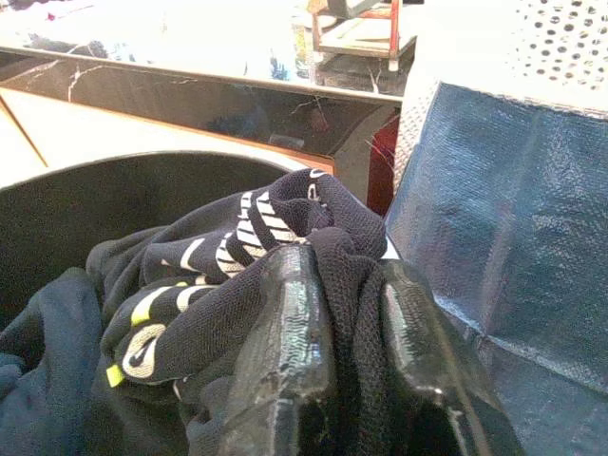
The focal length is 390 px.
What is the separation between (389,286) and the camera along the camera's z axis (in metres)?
0.074

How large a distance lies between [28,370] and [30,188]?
112mm

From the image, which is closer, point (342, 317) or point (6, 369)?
point (342, 317)

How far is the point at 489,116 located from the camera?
0.893 feet

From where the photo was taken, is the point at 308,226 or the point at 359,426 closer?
the point at 359,426

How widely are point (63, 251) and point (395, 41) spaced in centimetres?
40.0

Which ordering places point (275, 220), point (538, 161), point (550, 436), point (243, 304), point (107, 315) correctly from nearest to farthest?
point (243, 304) < point (275, 220) < point (107, 315) < point (538, 161) < point (550, 436)

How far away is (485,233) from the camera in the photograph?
0.314 metres

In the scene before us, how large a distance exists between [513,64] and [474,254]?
156 mm

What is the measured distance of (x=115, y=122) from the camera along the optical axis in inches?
30.29

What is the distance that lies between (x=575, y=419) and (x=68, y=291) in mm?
404

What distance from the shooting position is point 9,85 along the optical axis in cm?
89.1

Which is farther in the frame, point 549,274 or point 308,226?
point 549,274

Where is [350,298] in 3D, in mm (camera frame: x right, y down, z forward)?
(8, 13, 73)

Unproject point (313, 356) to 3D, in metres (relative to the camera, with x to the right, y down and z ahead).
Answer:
(0.001, 0.019, 0.058)

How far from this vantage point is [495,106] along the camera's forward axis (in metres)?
0.263

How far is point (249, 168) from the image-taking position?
8.69 inches

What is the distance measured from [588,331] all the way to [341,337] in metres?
0.312

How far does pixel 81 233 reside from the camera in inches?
10.36

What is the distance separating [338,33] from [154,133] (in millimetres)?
404

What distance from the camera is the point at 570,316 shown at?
0.296 metres

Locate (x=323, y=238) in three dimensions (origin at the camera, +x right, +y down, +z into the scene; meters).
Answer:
(0.004, 0.002, 0.087)

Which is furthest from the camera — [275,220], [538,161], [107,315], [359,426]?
[538,161]
